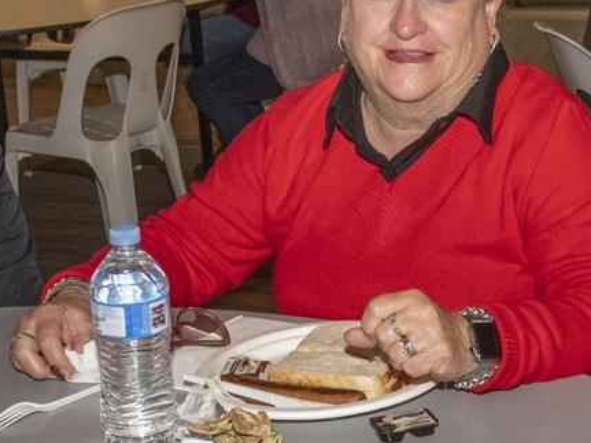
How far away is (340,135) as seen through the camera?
6.68ft

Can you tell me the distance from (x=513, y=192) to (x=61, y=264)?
3257mm

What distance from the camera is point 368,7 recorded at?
1980mm

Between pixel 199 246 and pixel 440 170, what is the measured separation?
40cm

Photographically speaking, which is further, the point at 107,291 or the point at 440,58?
the point at 440,58

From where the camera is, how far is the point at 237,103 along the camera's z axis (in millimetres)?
5259

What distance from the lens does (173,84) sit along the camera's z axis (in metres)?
4.94

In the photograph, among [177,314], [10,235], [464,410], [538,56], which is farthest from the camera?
[538,56]

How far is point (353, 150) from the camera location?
2019 millimetres

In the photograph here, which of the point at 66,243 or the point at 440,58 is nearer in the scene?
the point at 440,58

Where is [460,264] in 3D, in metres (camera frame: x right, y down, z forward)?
(0.23, 0.06, 1.93)

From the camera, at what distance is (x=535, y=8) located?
7.97 meters

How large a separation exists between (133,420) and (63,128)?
3.18 metres

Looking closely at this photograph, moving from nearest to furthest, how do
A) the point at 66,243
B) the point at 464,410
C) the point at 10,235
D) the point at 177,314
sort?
1. the point at 464,410
2. the point at 177,314
3. the point at 10,235
4. the point at 66,243

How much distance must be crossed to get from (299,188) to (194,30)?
3763 millimetres

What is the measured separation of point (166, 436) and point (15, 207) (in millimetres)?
939

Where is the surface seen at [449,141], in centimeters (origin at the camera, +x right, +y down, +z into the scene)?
(22, -11, 196)

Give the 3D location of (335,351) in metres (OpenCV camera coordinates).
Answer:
(0.05, 0.15, 1.62)

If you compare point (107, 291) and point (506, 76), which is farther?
point (506, 76)

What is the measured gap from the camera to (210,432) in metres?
1.48

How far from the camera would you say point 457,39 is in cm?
196

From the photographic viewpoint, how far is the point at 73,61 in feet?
14.4

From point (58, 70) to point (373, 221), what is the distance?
4937 millimetres
